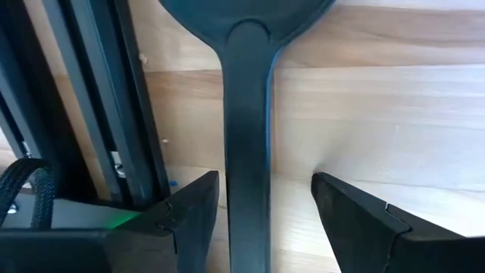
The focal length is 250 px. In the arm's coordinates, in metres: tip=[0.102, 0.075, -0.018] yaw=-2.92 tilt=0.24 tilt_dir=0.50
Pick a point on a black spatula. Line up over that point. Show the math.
Black spatula: at (244, 136)
Where the gripper would land: (267, 181)
Gap right in the picture ≈ -0.006 m
Gap up in the picture ≈ 0.028 m
Picture right, in the arm's axes = (cos(yaw), sin(yaw)) = (cos(-2.92), sin(-2.92)) = (-0.976, -0.220)
Picture up, in the arm's axes = (-sin(yaw), cos(yaw)) = (0.220, -0.976)
Move = gap right · picture right + gap up · picture up = -0.006 · (-0.976, -0.220) + 0.028 · (0.220, -0.976) = (0.012, -0.026) m
Target = tip + move = (0.102, 0.075) + (0.012, -0.026) = (0.114, 0.049) m
Distance to move = √(0.012² + (-0.026)²) = 0.029 m
Lined up before the move (within 0.02 m)? 0.029 ≥ 0.02, so no
